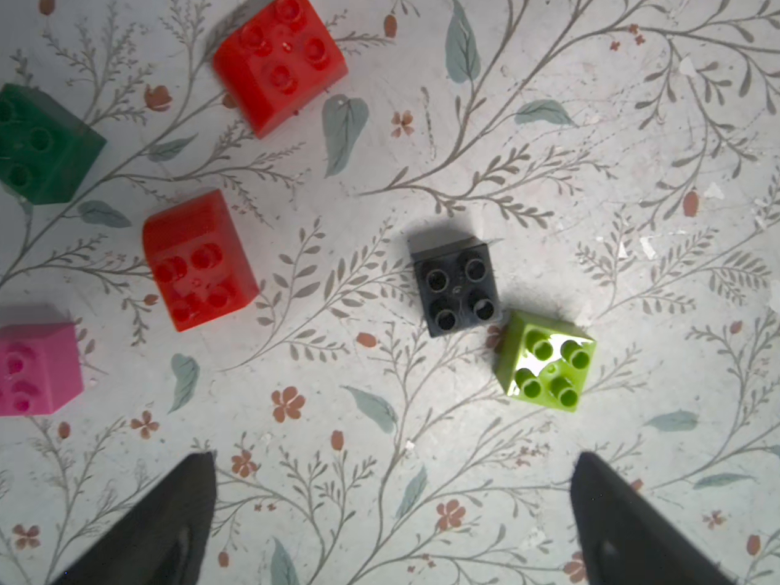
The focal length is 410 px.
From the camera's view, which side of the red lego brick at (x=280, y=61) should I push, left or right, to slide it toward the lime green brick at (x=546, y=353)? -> left
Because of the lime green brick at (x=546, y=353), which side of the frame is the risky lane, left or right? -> right
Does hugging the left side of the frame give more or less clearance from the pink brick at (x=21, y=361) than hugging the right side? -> less
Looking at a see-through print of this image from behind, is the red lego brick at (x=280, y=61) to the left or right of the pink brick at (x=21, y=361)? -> left
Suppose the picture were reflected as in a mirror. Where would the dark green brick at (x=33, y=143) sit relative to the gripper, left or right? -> right
